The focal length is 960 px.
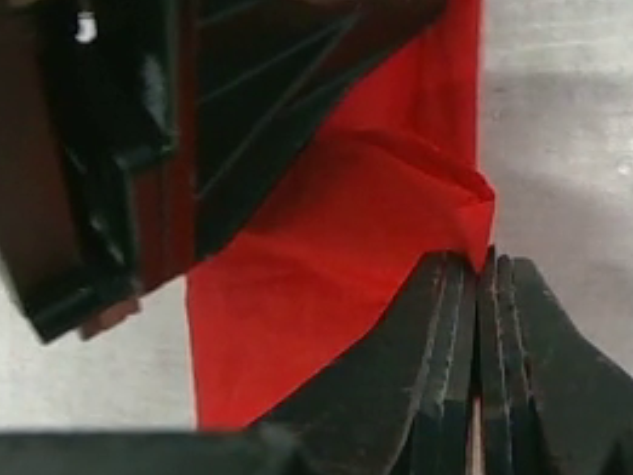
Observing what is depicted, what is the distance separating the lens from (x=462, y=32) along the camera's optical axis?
0.194m

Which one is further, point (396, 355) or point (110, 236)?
point (110, 236)

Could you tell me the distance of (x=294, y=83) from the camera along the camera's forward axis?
16.3cm

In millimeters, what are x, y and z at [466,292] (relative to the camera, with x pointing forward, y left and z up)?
(120, -19, -7)

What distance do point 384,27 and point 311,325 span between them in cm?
5.7

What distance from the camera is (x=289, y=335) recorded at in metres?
0.186

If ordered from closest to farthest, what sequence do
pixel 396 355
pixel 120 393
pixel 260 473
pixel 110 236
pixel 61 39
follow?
pixel 260 473 → pixel 396 355 → pixel 61 39 → pixel 110 236 → pixel 120 393

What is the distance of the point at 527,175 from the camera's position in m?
0.197

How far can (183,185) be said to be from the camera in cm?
14.0

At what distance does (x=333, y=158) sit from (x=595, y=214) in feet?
0.190

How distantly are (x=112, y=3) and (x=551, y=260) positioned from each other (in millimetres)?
114

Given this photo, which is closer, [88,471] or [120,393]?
[88,471]

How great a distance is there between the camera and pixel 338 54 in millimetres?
170

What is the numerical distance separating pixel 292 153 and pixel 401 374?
8.6cm

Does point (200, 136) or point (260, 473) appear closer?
point (260, 473)

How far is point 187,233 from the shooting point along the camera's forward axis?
155 mm

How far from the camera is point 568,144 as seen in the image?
0.630 ft

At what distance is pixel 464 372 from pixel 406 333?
0.011m

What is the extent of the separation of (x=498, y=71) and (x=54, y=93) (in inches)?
3.86

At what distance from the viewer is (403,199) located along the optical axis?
0.521 ft

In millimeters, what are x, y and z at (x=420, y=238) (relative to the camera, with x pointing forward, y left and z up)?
(158, -17, 0)

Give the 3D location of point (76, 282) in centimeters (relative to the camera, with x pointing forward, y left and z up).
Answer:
(15.2, 3.5, -0.6)

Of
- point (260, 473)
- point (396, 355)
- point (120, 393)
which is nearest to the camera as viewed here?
point (260, 473)
